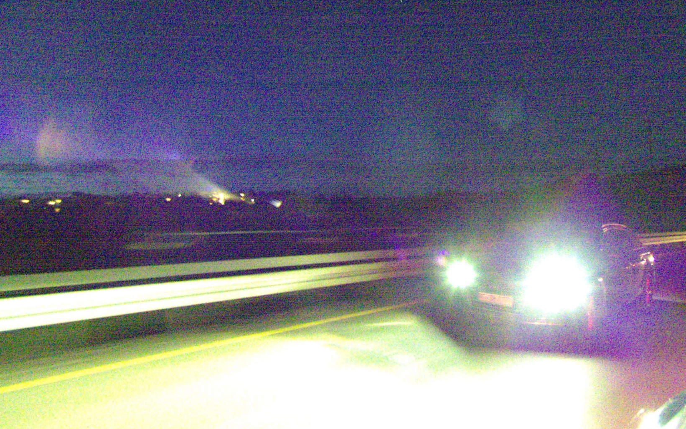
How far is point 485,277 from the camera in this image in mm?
6071

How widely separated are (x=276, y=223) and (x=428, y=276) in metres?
9.60

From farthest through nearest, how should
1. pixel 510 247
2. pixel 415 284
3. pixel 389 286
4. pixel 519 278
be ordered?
pixel 415 284 → pixel 389 286 → pixel 510 247 → pixel 519 278

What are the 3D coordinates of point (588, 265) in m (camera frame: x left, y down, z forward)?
(-3.22, 0.65, 5.60)

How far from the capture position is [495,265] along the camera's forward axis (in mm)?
6012

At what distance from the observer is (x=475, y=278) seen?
6.18 meters

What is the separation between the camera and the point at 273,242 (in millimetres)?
18024

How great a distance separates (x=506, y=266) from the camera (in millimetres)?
5863

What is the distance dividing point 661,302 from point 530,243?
2686 millimetres

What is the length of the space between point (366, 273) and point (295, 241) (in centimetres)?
1133

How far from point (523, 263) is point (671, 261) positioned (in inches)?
502

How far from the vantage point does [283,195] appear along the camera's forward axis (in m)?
18.6

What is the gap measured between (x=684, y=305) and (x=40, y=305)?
15638 millimetres

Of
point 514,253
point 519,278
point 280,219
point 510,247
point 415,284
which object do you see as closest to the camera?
point 519,278

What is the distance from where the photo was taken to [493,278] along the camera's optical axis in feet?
19.8

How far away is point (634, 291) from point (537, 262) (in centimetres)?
195

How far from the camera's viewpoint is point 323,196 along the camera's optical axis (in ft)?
59.4

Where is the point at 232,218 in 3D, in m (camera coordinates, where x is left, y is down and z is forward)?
(9.83, 0.32, 36.19)

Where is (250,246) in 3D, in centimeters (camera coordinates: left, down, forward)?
(424, 140, 1872)

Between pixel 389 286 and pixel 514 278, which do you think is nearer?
pixel 514 278

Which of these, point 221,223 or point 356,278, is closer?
point 356,278

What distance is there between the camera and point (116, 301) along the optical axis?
72474 mm

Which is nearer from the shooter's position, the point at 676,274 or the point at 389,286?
the point at 389,286
